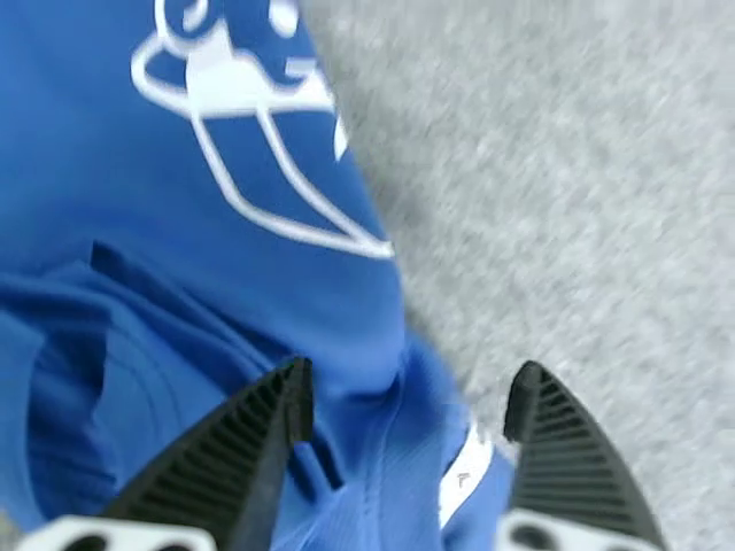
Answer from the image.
Checking: how far is the surface at column 533, row 532 from my camera right now?
A. 0.07m
B. 0.21m
C. 0.12m
D. 0.36m
Answer: A.
So how far away from us is the surface at column 516, row 494 in this picture?
A. 0.04m
B. 0.08m
Answer: B.
Please report the distance between the lens and the surface at column 92, row 527.
A. 0.07m
B. 0.22m
C. 0.04m
D. 0.13m
Answer: A.
How far into the scene is the surface at column 627, row 388, counting from the camera?
A. 0.21m
B. 1.50m
C. 0.77m
D. 0.40m
Answer: A.
How far is the surface at column 556, row 506 from where the picture was taken?
A. 0.08m
B. 0.18m
Answer: A.
What depth does the camera see the surface at column 322, row 187 at?
A. 0.17m
B. 0.08m
Answer: A.
How far is the surface at column 322, row 187 to the surface at column 92, row 527?
A. 0.52m
B. 0.12m
C. 0.24m
Answer: B.
Give me the range from the camera to the surface at column 415, row 336.
A. 0.17m
B. 0.30m
C. 0.54m
Answer: A.
